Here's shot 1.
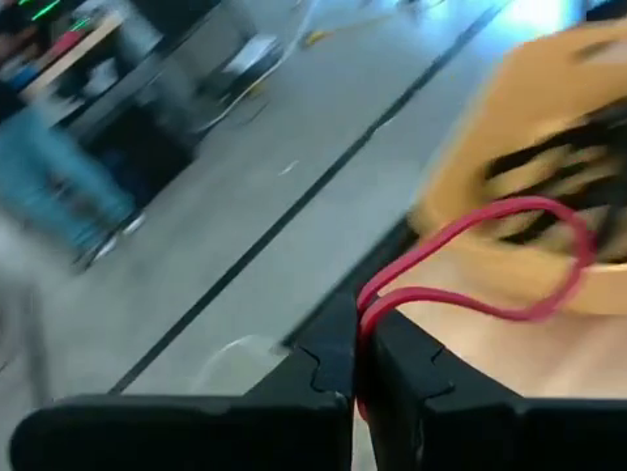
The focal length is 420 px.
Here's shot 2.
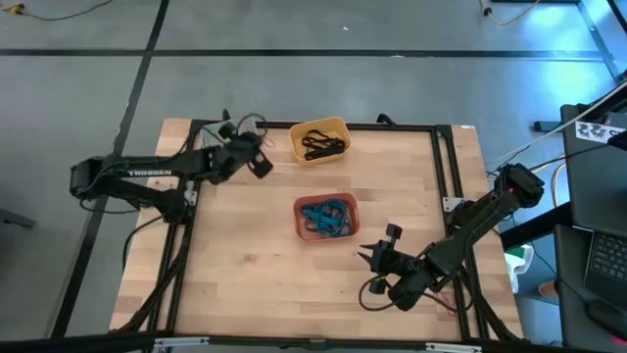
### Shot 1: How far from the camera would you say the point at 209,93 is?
I'd estimate 2.98 m.

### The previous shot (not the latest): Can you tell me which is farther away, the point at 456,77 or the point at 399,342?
The point at 456,77 sits farther back.

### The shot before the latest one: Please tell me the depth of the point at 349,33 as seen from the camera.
It's 2.76 m away.

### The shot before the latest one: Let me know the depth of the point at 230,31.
The depth is 3.14 m.

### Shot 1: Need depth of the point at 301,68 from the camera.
About 2.78 m from the camera.

